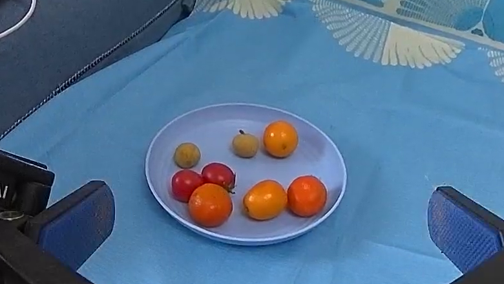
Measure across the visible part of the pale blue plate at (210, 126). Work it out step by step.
True size ~ 19.4 cm
Edges: (145, 161), (344, 187)
Apparent size = sqrt((344 - 145)**2 + (187 - 161)**2) = 201 px
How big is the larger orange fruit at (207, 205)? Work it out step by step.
True size ~ 3.8 cm
Edges: (188, 205), (232, 205)
Apparent size = 232 - 188 = 44 px
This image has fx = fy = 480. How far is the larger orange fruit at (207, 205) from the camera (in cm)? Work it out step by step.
Depth = focal length * true size / apparent size = 480 * 3.8 / 44 = 41.5 cm
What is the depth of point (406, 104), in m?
0.604
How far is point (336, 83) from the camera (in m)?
0.635
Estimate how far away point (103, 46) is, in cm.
58.4
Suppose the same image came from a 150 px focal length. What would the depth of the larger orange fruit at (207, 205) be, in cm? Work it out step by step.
Depth = focal length * true size / apparent size = 150 * 3.8 / 44 = 13.0 cm
